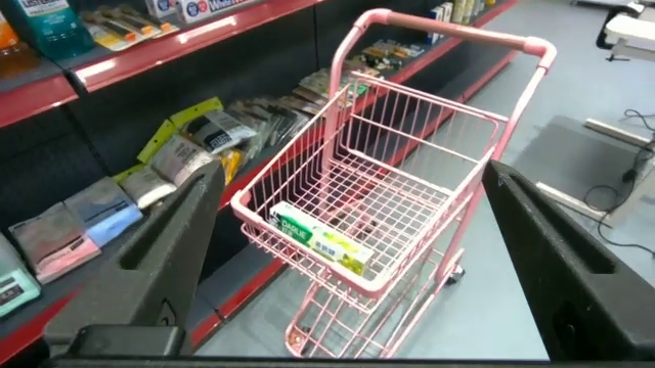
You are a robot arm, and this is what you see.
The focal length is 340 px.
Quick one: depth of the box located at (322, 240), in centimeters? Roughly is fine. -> 62 cm
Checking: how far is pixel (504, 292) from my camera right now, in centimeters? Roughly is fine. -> 122 cm
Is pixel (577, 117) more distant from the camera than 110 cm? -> Yes
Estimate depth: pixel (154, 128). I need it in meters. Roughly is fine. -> 1.00 m
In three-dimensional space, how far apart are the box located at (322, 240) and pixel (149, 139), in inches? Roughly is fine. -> 27 in
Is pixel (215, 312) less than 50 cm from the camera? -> No
